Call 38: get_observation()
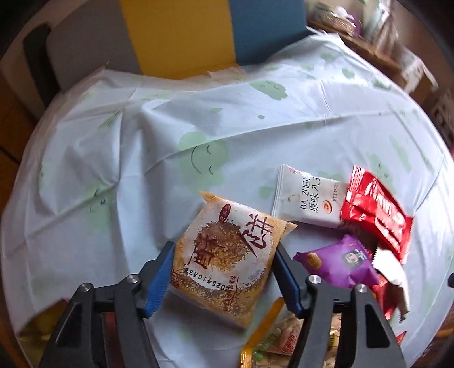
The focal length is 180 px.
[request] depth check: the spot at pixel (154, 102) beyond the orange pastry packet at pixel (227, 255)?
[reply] Yes.
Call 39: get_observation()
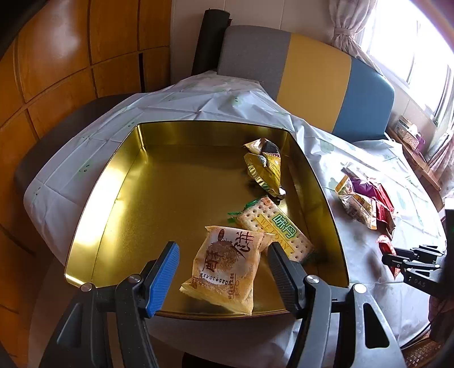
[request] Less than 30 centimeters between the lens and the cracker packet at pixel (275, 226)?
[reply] Yes.
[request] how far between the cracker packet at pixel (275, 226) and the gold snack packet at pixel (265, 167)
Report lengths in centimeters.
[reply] 7.9 centimeters.
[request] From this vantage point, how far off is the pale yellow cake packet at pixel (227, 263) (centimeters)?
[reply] 15.2 centimeters.
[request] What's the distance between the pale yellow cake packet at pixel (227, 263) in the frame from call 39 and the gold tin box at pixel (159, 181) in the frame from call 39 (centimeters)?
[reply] 16.1 centimeters.
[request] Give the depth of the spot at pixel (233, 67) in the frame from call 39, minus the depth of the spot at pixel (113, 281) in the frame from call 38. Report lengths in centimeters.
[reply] 66.8 centimeters.
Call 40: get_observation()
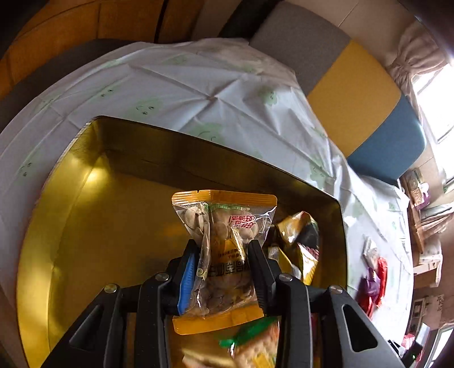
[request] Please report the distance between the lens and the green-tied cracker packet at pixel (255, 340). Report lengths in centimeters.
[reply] 10.9 centimeters.
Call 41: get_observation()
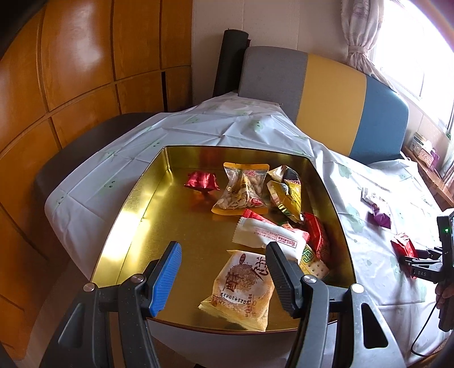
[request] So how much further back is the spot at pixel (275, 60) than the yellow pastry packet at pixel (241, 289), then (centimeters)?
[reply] 58.0 centimeters.
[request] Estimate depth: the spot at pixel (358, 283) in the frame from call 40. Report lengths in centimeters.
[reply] 20.3 centimeters.
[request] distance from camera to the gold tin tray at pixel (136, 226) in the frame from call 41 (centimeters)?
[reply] 23.1 centimeters.
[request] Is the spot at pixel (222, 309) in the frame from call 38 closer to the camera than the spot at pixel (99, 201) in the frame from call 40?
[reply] Yes.
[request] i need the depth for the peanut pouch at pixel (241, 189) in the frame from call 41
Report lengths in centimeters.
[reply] 25.5 centimeters.
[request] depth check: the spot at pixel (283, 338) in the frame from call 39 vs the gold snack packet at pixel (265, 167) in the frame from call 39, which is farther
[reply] The gold snack packet at pixel (265, 167) in the frame from call 39.
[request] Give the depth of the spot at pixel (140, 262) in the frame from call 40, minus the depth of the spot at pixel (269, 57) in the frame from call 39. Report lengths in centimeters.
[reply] -56.7 centimeters.
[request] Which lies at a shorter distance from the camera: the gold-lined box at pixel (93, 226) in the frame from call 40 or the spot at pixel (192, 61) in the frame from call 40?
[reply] The gold-lined box at pixel (93, 226) in the frame from call 40.
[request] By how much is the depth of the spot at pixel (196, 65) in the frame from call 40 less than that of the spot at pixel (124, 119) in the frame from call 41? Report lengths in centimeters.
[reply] 33.3 centimeters.
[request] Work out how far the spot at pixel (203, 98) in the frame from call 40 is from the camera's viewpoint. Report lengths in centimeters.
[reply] 23.5 centimeters.
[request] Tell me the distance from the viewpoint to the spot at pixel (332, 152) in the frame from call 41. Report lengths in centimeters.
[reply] 43.6 centimeters.
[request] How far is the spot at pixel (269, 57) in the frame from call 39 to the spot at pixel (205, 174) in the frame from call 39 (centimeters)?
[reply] 89.5 centimeters.
